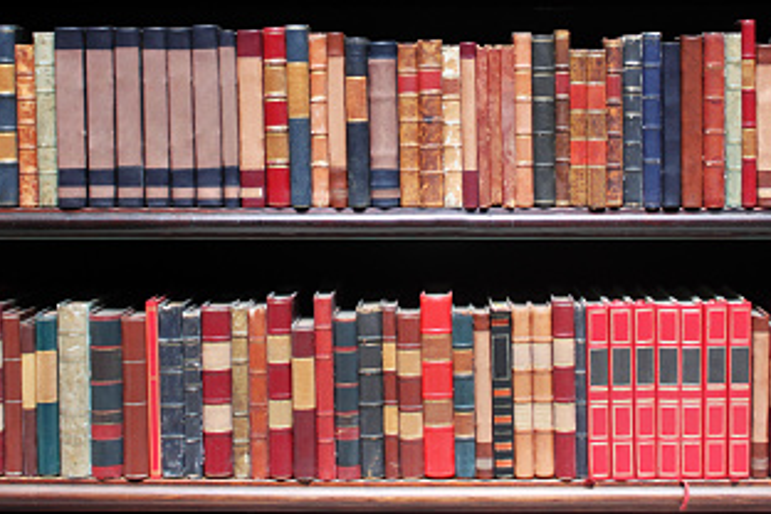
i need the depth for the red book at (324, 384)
114.7 cm
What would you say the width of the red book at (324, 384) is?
2.6 cm
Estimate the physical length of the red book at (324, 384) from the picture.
24.7 cm
